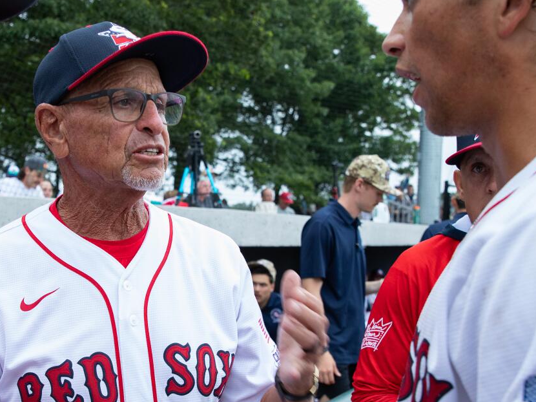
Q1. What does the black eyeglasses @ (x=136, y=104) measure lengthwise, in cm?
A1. 16.9 cm

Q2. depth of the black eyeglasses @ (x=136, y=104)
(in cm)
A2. 120.1 cm

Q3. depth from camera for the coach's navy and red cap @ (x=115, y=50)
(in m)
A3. 1.166 m

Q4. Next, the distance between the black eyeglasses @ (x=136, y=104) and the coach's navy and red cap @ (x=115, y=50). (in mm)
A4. 79 mm

